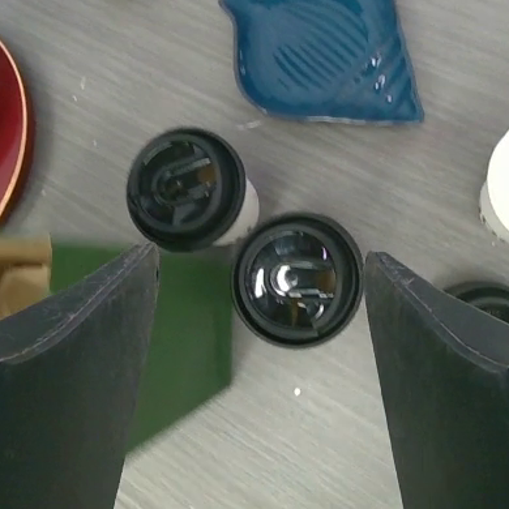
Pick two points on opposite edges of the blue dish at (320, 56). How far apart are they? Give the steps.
Real span ≈ 14.6 cm
Edges: (234, 63), (399, 26)
Span in pixels = √((399 − 234)² + (63 − 26)²) = 169 px
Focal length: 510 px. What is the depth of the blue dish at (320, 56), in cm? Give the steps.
Depth = focal length × real span ÷ span in pixels = 510 × 14.6 ÷ 169 = 44.1 cm
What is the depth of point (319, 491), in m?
0.412
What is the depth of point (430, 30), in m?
0.458
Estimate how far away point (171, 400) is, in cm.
32.3
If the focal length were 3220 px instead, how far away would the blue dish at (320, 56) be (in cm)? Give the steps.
Depth = focal length × real span ÷ span in pixels = 3220 × 14.6 ÷ 169 = 278.2 cm
